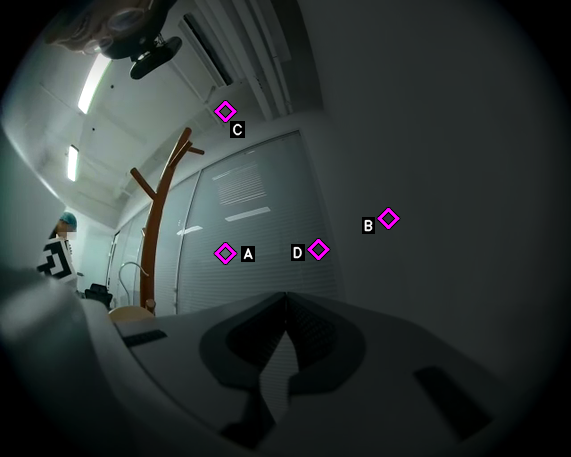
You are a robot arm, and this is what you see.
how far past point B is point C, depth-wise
approx. 43.8 inches

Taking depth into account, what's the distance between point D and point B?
approx. 15.0 inches

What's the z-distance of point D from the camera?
approx. 24.3 inches

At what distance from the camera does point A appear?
approx. 29.4 inches

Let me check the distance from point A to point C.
approx. 91.9 inches

